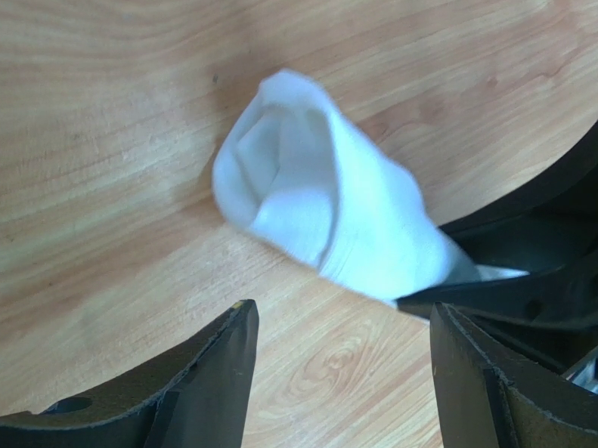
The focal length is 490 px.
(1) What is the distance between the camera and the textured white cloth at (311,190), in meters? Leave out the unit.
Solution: 0.171
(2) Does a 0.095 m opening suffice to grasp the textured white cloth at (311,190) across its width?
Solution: yes
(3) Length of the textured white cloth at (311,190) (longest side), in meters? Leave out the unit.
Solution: 0.100
